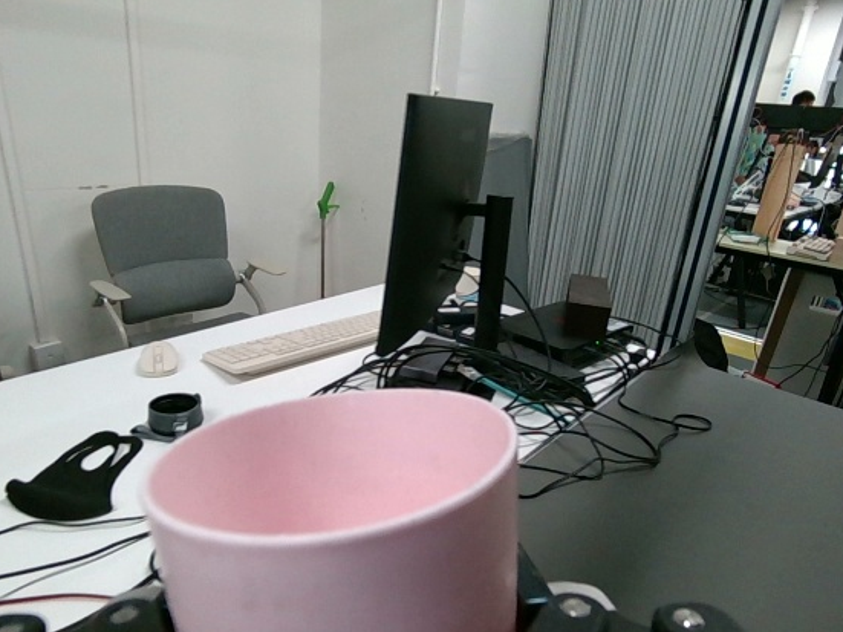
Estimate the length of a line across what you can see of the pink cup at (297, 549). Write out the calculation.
True span ≈ 6.1 cm
Opposite edges: (156, 549), (516, 549)
Span in pixels = 516 - 156 = 360 px
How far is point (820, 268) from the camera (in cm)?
224.9
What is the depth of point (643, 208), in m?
2.296
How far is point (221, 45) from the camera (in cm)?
214.2
